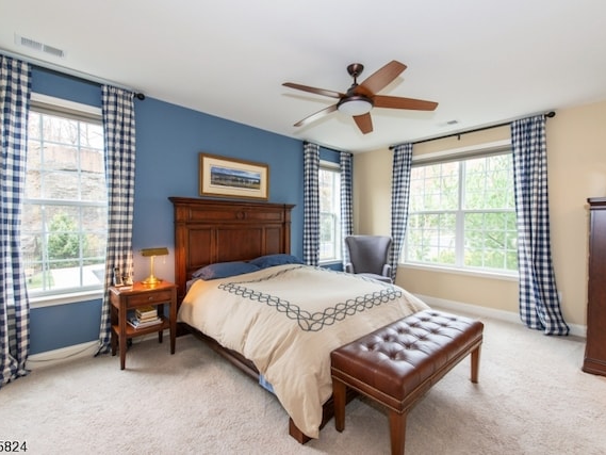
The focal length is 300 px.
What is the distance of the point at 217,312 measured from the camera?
2637 mm

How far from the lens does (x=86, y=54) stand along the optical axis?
242cm

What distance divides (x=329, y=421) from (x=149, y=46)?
297 centimetres

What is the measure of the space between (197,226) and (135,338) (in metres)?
1.32

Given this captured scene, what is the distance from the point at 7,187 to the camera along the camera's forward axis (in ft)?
7.94

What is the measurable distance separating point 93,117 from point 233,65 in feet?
4.85

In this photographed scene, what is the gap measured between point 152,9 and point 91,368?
2.82m

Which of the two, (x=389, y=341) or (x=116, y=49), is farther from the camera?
(x=116, y=49)

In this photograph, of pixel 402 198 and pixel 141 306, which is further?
pixel 402 198

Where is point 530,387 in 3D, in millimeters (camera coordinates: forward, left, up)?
(2298, -1789, -1253)

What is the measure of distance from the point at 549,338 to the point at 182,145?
4.64 metres

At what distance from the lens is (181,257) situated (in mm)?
3375

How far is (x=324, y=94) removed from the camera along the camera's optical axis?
2.16 meters

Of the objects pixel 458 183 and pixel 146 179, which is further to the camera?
pixel 458 183

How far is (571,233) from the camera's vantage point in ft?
10.9

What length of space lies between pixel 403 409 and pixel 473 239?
3.35 meters

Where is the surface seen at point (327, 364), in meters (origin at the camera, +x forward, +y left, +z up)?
(1.84, -0.15, -0.85)

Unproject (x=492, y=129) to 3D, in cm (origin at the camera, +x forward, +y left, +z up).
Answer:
(386, -249, 128)

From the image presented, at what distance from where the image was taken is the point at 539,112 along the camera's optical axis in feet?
11.2

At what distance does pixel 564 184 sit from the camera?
3.35 metres

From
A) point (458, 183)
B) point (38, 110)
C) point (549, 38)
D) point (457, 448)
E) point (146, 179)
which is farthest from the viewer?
point (458, 183)

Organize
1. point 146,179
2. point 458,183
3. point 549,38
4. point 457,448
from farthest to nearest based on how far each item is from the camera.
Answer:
point 458,183
point 146,179
point 549,38
point 457,448

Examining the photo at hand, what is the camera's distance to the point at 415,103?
226 cm
